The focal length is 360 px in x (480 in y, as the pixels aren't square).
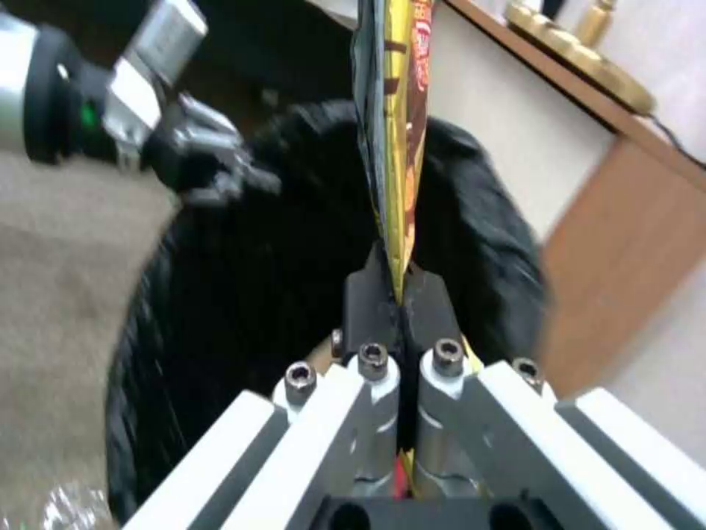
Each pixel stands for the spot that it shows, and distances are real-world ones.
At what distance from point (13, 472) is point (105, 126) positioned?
30.8 cm

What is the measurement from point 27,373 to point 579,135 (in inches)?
25.12

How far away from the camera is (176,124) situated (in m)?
0.250

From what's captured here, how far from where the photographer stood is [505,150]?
1.485ft

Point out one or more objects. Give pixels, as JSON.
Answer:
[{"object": "snack wrapper", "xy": [397, 124]}]

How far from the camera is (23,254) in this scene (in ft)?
1.578

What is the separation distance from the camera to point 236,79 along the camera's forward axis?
0.679m

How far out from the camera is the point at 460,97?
0.536m

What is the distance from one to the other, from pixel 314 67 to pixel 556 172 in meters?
0.478

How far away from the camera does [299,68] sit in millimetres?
688

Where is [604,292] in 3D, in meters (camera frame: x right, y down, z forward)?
(0.319, 0.024, 0.456)

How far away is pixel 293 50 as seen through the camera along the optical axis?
0.666 metres

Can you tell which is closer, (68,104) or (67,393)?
(68,104)

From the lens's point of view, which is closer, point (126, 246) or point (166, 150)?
point (166, 150)

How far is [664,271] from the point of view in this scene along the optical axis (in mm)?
472

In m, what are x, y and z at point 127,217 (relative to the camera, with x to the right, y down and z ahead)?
(-0.381, -0.062, 0.598)

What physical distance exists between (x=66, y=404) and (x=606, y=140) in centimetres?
61.5

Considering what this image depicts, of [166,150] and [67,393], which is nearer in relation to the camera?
[166,150]
